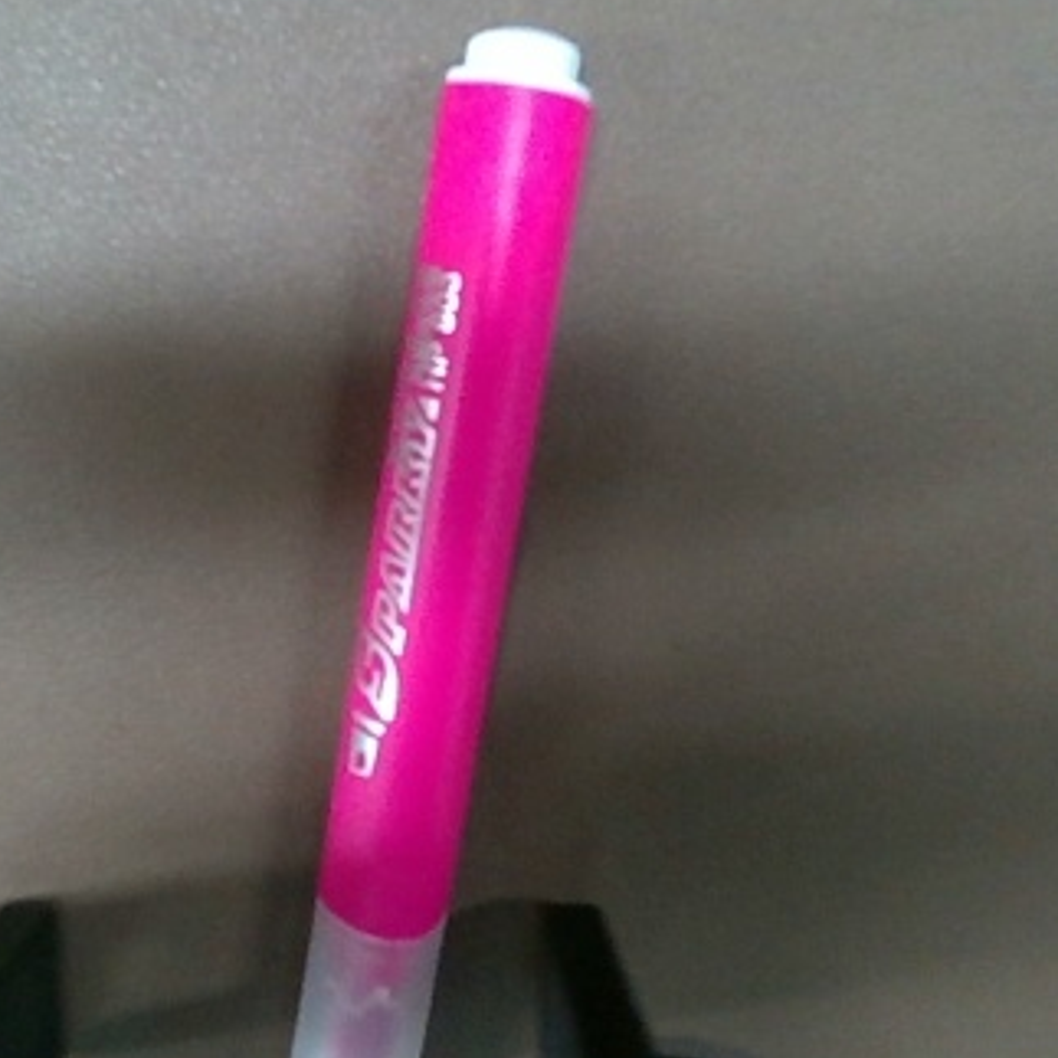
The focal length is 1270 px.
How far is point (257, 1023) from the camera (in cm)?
15.1
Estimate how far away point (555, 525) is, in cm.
14.0
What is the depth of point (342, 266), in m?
0.131
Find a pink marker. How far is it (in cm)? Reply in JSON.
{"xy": [515, 109], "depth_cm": 11.4}
